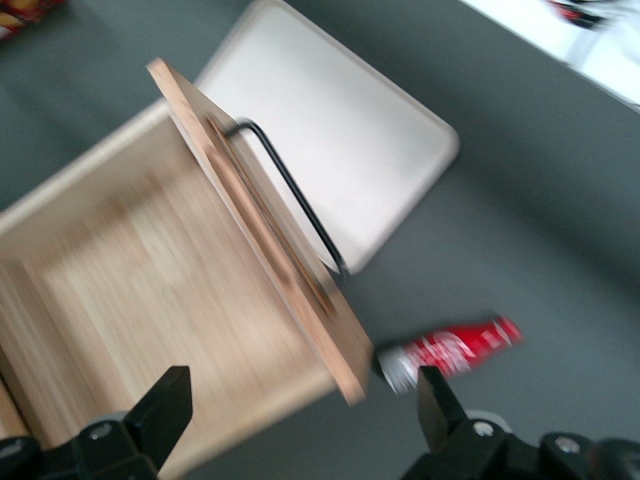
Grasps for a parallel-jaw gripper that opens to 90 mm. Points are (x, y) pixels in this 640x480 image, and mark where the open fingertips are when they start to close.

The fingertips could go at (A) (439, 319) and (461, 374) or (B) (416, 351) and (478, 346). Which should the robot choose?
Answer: A

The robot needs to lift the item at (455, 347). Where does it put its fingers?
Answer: [[437, 321], [457, 377]]

